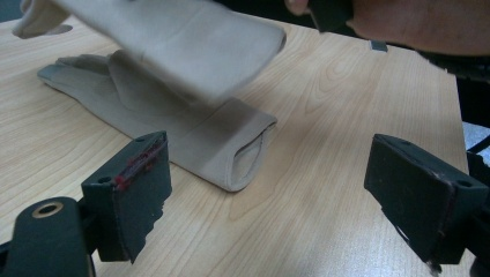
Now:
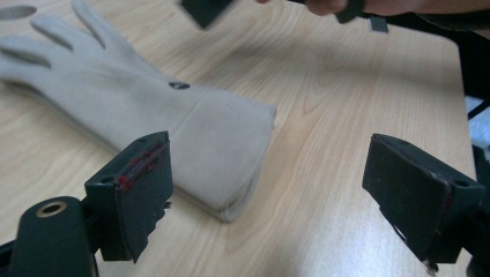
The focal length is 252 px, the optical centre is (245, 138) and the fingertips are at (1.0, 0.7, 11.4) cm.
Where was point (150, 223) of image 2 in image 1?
[166, 165]
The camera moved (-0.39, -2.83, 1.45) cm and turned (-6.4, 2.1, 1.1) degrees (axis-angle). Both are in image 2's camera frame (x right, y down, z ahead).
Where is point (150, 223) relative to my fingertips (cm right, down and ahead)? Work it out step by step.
Match in image 1: (166, 165)
Lens distortion: small
With the camera's turn undone = (166, 165) rotated by (6.4, -2.1, -1.1) degrees = (157, 139)
Disparity in y = 139 − 223 = -84 px
Pixels from centre = 139 − 138 = 1 px
Depth = (focal length × move down − pixels from centre × move ahead) / disparity = (252 × (-2.83) − 1 × 1.45) / (-84) = (-713.16 − 1.45) / (-84) = -714.61 / (-84) = 8.5 cm
Right of the camera = (x − centre x) × depth / focal length = (150 − 245) × 8.5 / 252 = -3.2 cm
Down from the camera = (y − centre y) × depth / focal length = (223 − 138) × 8.5 / 252 = 2.9 cm
From the fingertips = (right, down, depth) − fingertips = (-3.2, 2.9, 8.5) − (1.0, 0.7, 11.4) = (-4.2, 2.2, -2.9) cm
Between the fingers? maybe
